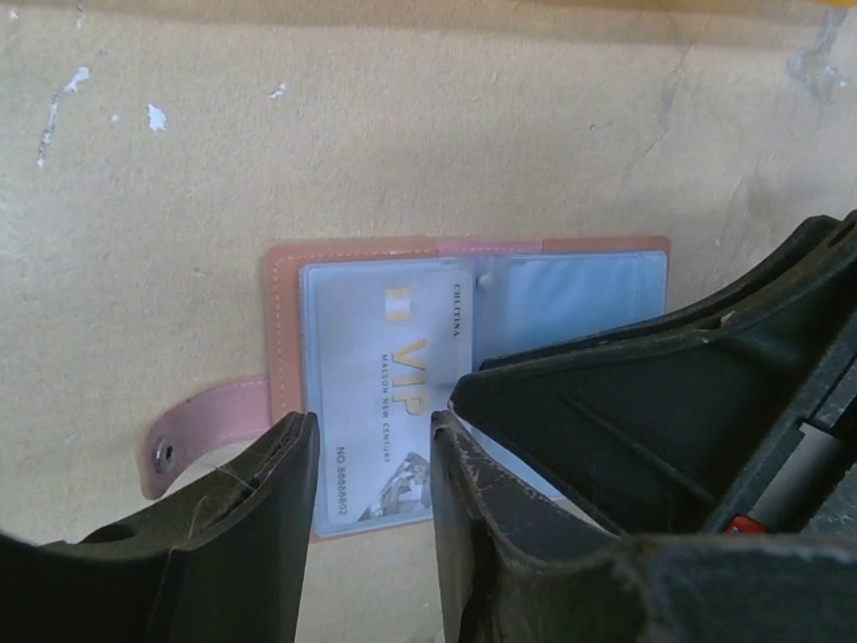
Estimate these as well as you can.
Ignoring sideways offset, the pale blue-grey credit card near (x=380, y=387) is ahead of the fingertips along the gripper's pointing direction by 41 mm.
